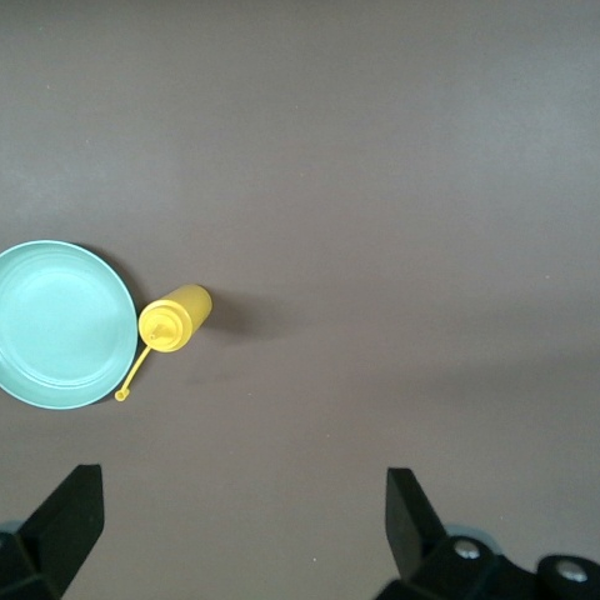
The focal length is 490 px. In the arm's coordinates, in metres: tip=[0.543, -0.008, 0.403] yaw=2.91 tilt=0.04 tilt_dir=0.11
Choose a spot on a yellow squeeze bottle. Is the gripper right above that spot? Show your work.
Yellow squeeze bottle: at (175, 316)
Where the gripper would land: (282, 308)
Gap right in the image ≈ -0.090 m
Gap up in the image ≈ 0.014 m
Image right, in the arm's axes = (cos(yaw), sin(yaw)) = (cos(2.91), sin(2.91)) = (-0.973, 0.230)
Image up, in the arm's axes = (-sin(yaw), cos(yaw)) = (-0.230, -0.973)
Move = gap right · image right + gap up · image up = -0.090 · (-0.973, 0.230) + 0.014 · (-0.230, -0.973) = (0.084, -0.034) m
Target = tip + move = (0.543, -0.008) + (0.084, -0.034) = (0.627, -0.042) m
Length of the move = √(0.084² + (-0.034)²) = 0.091 m
Lined up (within 0.02 m)? 0.091 ≥ 0.02, so no
